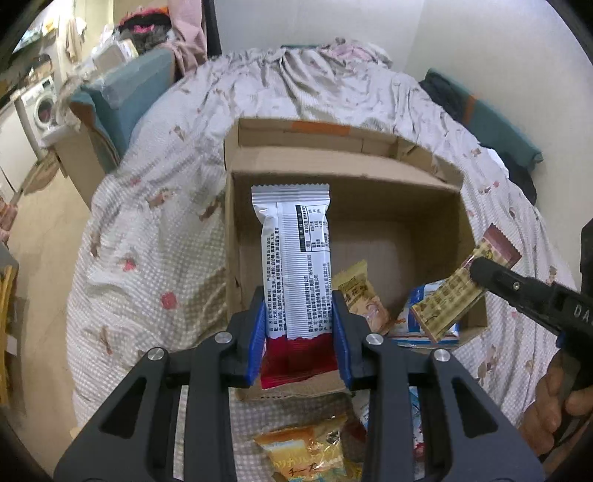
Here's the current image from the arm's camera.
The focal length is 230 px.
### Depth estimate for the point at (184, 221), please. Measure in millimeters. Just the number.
303

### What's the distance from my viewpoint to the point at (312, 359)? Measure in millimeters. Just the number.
96

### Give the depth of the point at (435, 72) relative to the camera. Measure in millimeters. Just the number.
922

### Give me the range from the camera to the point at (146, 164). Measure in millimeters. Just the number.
340

